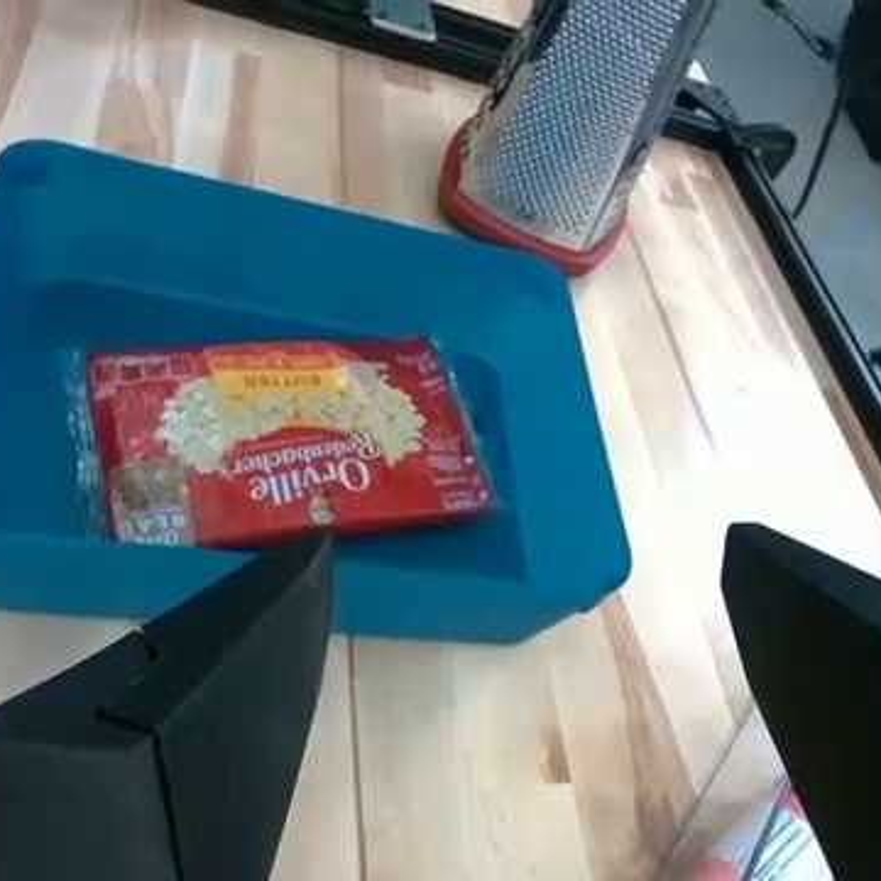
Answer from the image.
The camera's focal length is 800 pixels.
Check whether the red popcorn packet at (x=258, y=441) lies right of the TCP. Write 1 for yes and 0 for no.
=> 0
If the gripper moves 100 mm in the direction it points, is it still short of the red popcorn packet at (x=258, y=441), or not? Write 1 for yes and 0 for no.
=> 1
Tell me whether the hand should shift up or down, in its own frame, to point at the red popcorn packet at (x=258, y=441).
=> down
